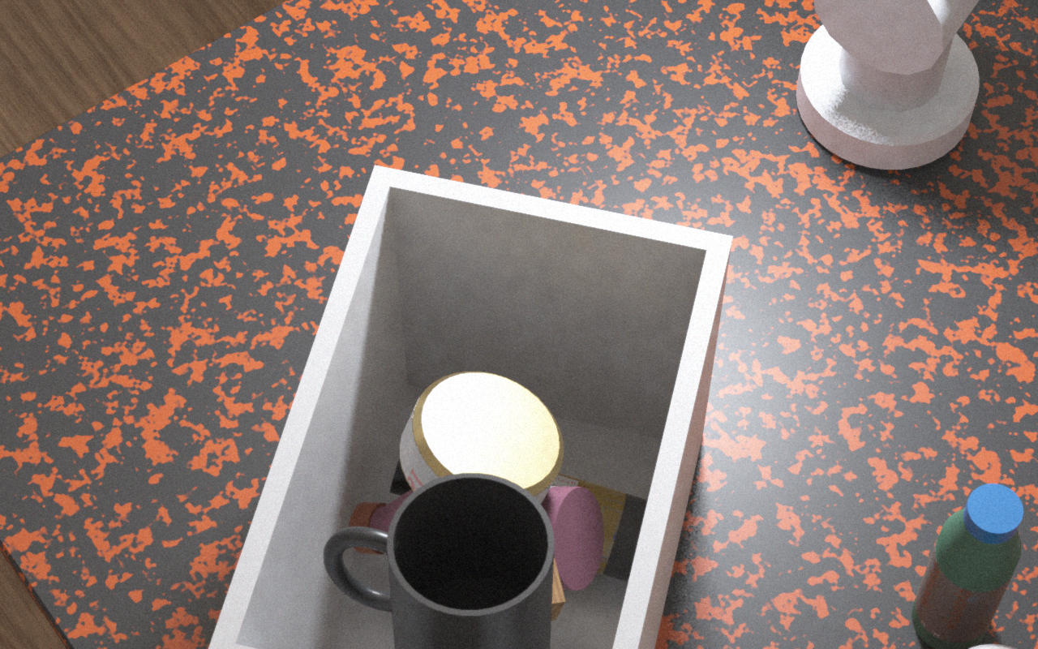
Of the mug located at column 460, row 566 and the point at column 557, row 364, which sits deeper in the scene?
the point at column 557, row 364
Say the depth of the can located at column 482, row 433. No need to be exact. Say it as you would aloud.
four feet
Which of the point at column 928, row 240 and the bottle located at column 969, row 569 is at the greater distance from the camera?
the point at column 928, row 240
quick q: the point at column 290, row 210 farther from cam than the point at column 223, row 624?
yes
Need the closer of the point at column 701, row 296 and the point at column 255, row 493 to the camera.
the point at column 701, row 296
